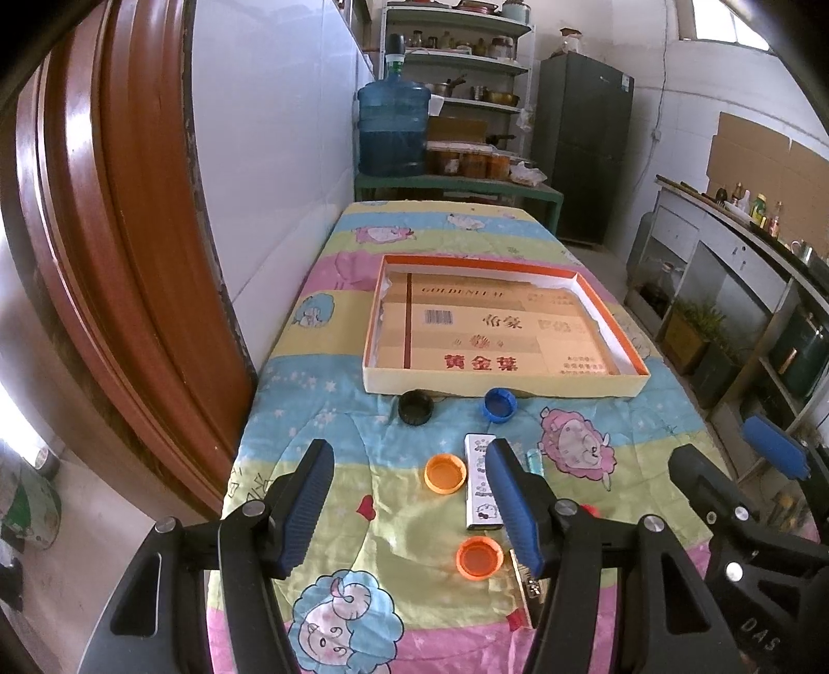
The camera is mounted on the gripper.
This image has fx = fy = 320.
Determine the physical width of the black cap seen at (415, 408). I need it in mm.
~30 millimeters
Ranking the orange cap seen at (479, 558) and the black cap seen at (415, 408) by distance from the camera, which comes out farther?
The black cap
